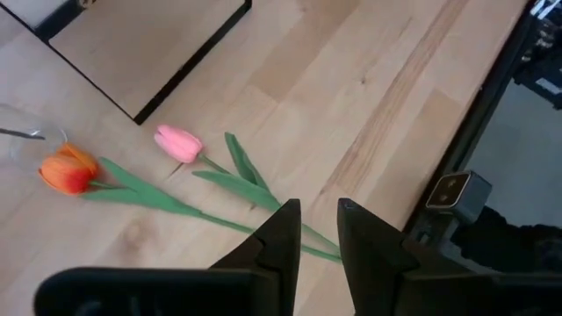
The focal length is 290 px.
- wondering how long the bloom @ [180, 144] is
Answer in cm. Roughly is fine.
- Roughly 4 cm at its longest.
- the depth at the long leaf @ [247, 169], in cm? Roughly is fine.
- Approximately 31 cm.
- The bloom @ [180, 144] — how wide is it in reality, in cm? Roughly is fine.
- Probably around 3 cm.
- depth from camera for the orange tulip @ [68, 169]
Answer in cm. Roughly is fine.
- Somewhere near 26 cm.
